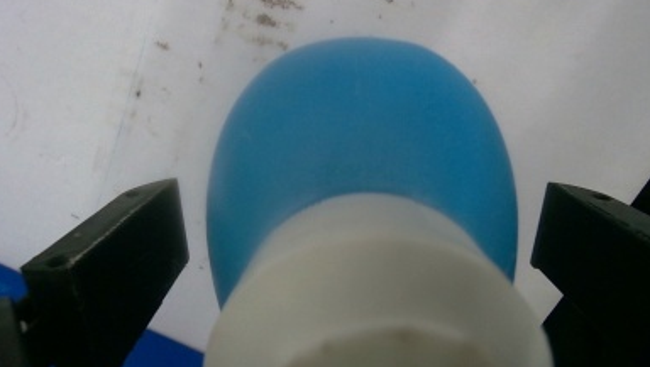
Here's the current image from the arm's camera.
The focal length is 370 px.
Estimate how far from the lens point (188, 278) is. (Unit: millimetres) No need to be exact.
245 mm.

How far are point (143, 114) and point (471, 60) from each other, in millimetres? No need to be exact.
192 mm.

please estimate depth for point (471, 60)
(Unit: millimetres) No need to be exact.
202 mm.

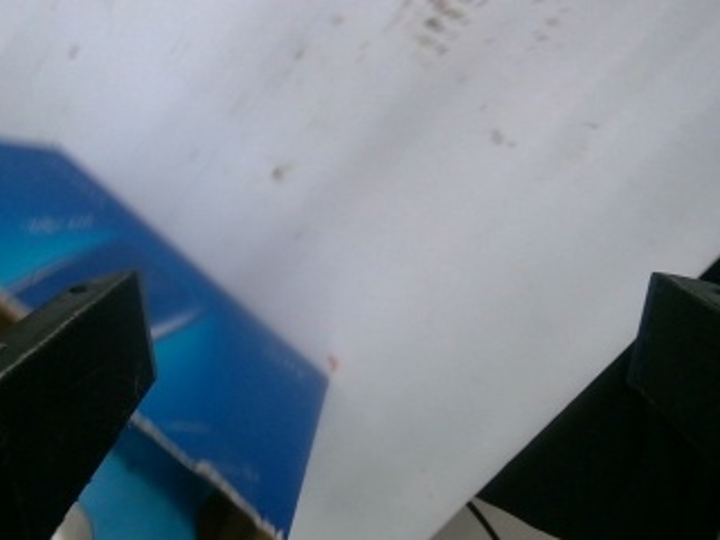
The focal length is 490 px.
Estimate how far from the lens point (232, 88) is. (Unit: millimetres) No need to be exact.
315 mm.

How far are point (136, 237) and point (232, 88) from each other, in millimetres? No need to be exact.
114 mm.

please estimate depth for point (273, 316)
(Unit: millimetres) No need to be exact.
340 mm.

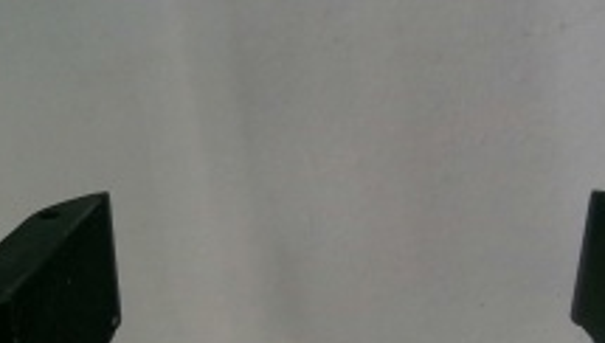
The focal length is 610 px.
Estimate how far from the lens point (291, 181) is. (Unit: millimetres) No need to be exact.
193 mm.

How far are point (153, 125) and point (21, 192) from each other, in millimetres? No need to be exact.
46 mm.

please estimate depth for point (153, 125)
(Unit: millimetres) No need to be exact.
186 mm.

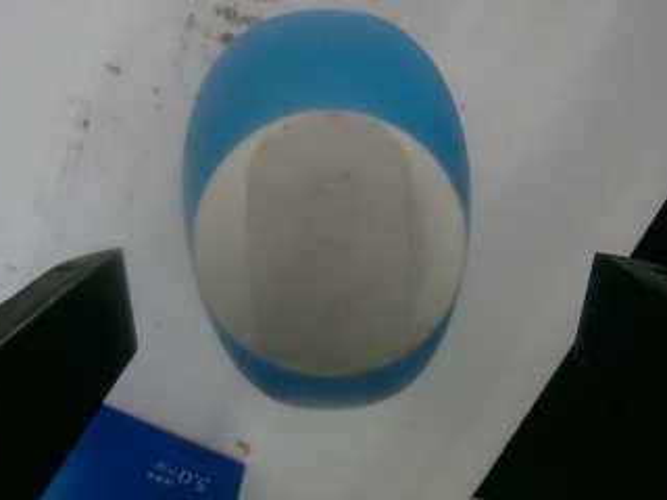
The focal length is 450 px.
Estimate how far from the lens point (169, 359) is. (Unit: millimetres) No need to be exact.
260 mm.

How far are point (42, 136) and point (161, 240) from each other, in millimetres? No need to be exact.
81 mm.

please estimate depth for point (457, 23)
(Unit: millimetres) No need to be exact.
222 mm.

